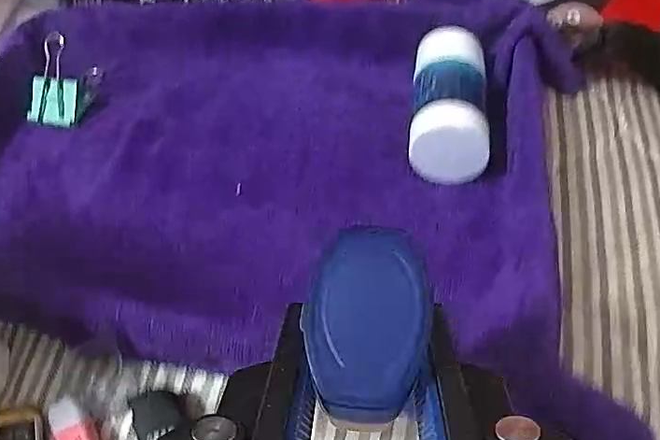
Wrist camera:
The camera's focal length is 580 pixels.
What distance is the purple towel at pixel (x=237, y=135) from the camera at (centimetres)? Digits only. 29.4
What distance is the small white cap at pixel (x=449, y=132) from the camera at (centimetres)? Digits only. 23.9
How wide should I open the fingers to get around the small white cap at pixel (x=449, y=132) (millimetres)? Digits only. 35
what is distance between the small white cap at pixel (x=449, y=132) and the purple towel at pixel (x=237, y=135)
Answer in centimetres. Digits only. 11.6
